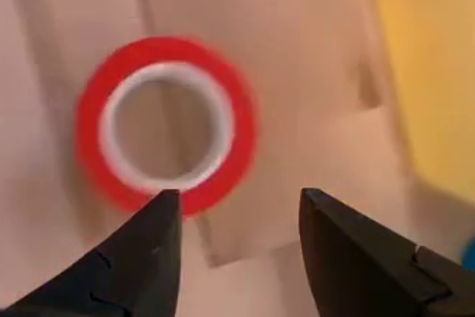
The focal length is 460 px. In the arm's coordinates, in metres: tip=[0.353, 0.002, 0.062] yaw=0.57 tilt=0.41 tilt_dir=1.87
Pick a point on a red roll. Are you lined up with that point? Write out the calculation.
Red roll: pixel (167, 125)
Spot straight below the gripper: (222, 196)
Gap right in the image ~ -0.018 m
Gap up in the image ~ 0.025 m
Image right, in the arm's axes = (cos(yaw), sin(yaw)) = (cos(0.57), sin(0.57)) = (0.842, 0.540)
Image up, in the arm's axes = (-sin(yaw), cos(yaw)) = (-0.540, 0.842)
Move = gap right * image right + gap up * image up = -0.018 * (0.842, 0.540) + 0.025 * (-0.540, 0.842) = (-0.029, 0.011) m
Goal = tip + move = (0.353, 0.002) + (-0.029, 0.011) = (0.324, 0.013) m
Distance to move = sqrt((-0.029)**2 + 0.011**2) = 0.031 m
Lined up (within 0.02 m)? 0.031 >= 0.02, so no
